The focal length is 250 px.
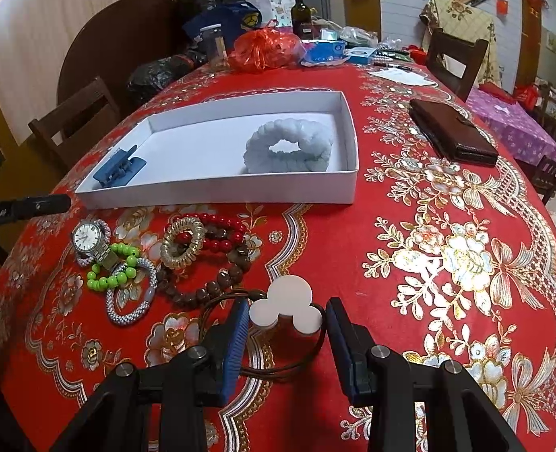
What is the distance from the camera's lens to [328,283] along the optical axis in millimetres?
157

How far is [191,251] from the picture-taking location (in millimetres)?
163

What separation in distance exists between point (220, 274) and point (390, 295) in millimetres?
114

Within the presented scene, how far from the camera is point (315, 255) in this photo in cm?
17.4

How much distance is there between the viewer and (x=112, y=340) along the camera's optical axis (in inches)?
5.63

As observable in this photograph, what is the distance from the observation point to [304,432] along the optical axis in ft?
0.317

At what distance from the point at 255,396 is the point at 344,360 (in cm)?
7.0

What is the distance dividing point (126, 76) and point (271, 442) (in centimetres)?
132.9

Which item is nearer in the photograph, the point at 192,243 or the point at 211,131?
the point at 192,243

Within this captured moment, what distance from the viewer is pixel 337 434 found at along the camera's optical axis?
3.65 inches

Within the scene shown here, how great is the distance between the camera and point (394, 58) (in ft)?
2.222

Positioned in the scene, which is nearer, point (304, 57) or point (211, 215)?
point (211, 215)

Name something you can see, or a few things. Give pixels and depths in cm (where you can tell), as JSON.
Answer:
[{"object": "white tray", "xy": [216, 191], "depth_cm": 21.1}, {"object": "pale scrunchie", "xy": [288, 149]}, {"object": "blue clip", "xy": [120, 171], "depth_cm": 27.7}, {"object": "desk", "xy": [421, 206], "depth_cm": 19.2}]

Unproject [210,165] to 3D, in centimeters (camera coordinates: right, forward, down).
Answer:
(-7.7, 27.1, -7.0)

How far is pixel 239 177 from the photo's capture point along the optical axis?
19.4 cm

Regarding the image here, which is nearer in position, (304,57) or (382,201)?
(382,201)

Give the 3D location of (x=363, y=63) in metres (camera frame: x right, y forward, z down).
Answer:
(0.248, 0.593, -0.488)
